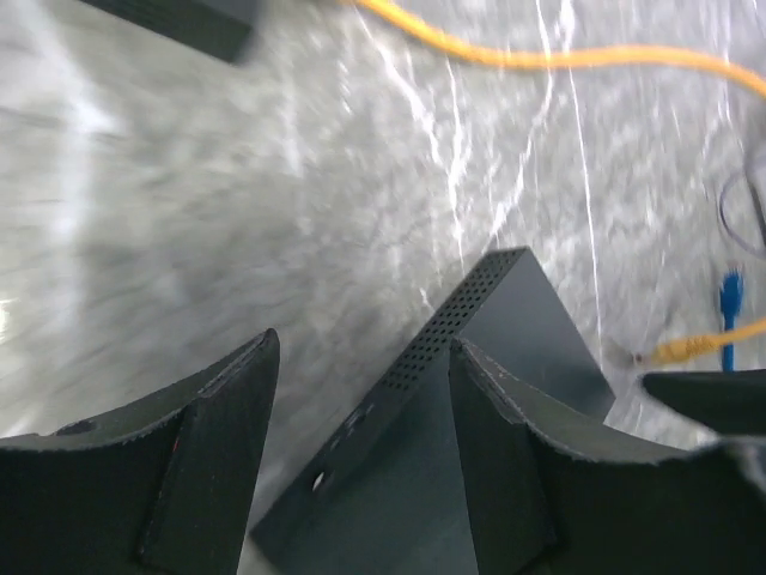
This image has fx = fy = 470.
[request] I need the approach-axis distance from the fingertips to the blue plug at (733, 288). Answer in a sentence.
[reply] The approach depth from the fingertips to the blue plug at (733, 288) is about 0.157m.
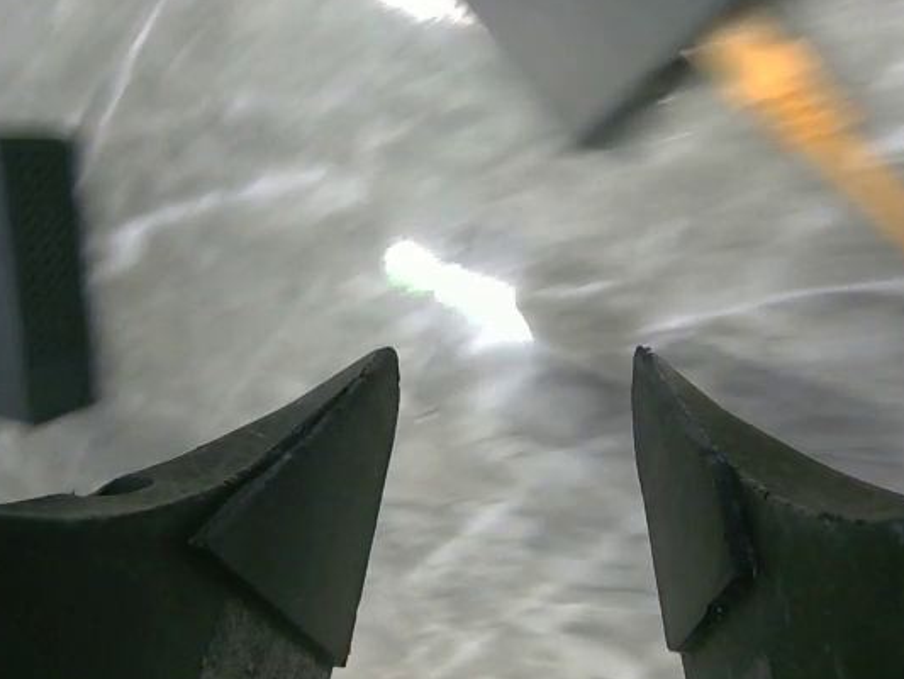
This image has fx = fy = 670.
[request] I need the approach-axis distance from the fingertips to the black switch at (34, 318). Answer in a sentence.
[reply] The approach depth from the fingertips to the black switch at (34, 318) is about 0.049m.
